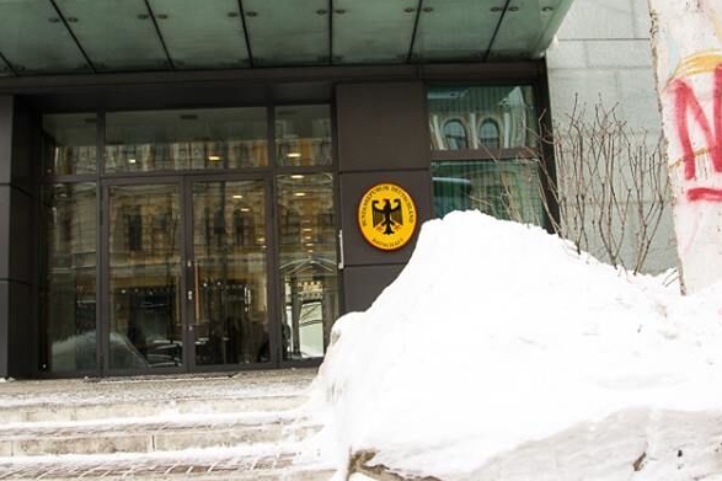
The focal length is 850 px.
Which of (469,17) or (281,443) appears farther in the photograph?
(469,17)

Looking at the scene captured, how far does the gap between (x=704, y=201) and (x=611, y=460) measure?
8.35 ft

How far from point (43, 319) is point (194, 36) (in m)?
4.40

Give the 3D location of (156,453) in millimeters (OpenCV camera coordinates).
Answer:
(-1337, 1393, 5808)

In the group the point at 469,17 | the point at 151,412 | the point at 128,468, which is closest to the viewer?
the point at 128,468

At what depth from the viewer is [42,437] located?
19.8ft

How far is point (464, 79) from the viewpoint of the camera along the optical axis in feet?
37.5

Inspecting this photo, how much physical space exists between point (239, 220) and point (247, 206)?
0.23 meters

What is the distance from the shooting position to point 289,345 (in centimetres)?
1160

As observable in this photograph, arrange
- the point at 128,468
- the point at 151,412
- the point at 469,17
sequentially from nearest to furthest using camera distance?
the point at 128,468, the point at 151,412, the point at 469,17

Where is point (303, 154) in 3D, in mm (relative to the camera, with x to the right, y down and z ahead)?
(-803, -1210, 11936)

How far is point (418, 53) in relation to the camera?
1116 cm

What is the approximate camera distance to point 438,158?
37.3ft

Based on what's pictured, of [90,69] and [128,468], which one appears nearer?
[128,468]

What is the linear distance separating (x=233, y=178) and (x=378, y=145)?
2.12 meters

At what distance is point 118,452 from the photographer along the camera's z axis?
5.86 m

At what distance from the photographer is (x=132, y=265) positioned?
1179cm

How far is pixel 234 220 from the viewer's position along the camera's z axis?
11.8m

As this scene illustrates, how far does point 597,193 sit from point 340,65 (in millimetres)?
3784

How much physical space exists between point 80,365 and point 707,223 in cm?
864

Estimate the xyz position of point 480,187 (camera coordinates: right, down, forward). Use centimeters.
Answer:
(161, -72, 1142)

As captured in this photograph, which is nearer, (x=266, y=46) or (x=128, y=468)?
(x=128, y=468)

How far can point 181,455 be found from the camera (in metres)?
5.67
